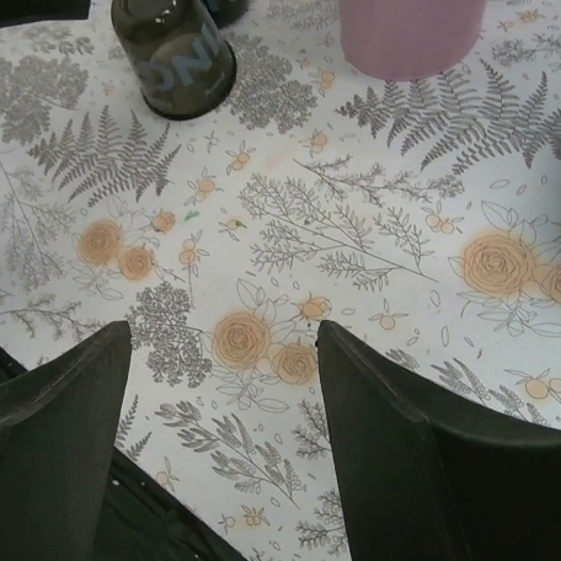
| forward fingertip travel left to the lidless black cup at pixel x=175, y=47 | 11 inches |
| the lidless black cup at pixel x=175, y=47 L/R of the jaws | left |
